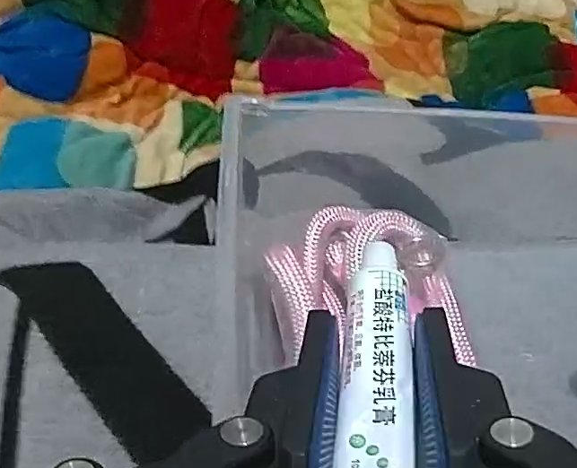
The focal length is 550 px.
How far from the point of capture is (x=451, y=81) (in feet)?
2.145

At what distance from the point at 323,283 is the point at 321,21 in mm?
550

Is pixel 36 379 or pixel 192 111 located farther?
pixel 192 111

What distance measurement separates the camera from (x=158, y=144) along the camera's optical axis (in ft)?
1.666

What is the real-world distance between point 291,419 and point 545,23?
0.731m

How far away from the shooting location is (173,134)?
52.3cm

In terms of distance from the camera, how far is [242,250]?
15.8 cm

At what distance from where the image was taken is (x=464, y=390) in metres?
0.089

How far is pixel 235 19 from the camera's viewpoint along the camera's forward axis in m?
0.603

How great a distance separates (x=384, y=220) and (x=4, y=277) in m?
0.176

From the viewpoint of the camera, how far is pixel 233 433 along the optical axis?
0.262ft

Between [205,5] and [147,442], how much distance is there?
1.680ft

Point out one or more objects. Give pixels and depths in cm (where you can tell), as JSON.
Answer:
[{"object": "grey cloth", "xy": [93, 327], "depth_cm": 21.7}, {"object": "clear plastic box", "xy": [234, 237]}, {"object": "white ointment tube", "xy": [376, 399], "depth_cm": 9.8}]

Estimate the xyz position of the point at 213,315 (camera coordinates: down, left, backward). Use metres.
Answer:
(0.034, 0.032, -0.227)

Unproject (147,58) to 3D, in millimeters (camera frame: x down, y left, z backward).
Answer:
(-186, 158, -567)

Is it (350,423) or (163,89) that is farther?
(163,89)

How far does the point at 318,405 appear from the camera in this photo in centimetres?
9.0
